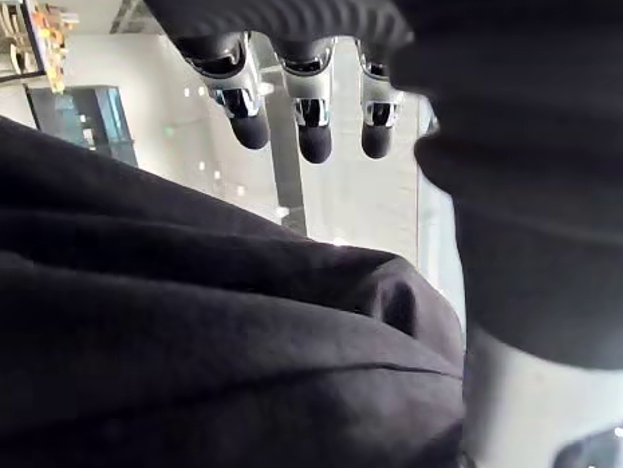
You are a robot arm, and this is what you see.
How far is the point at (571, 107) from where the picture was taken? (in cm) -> 4.7
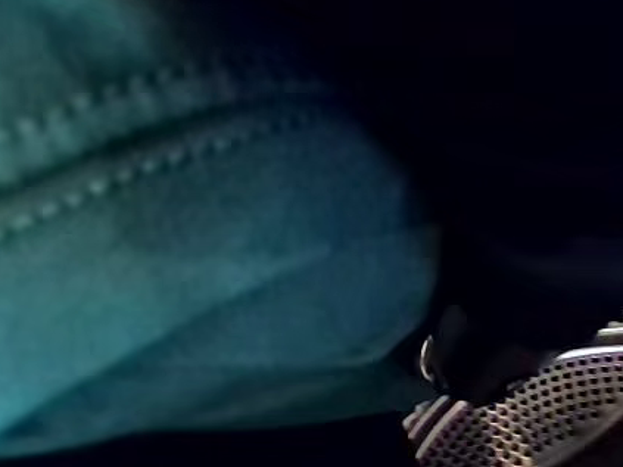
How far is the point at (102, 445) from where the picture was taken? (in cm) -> 6.1
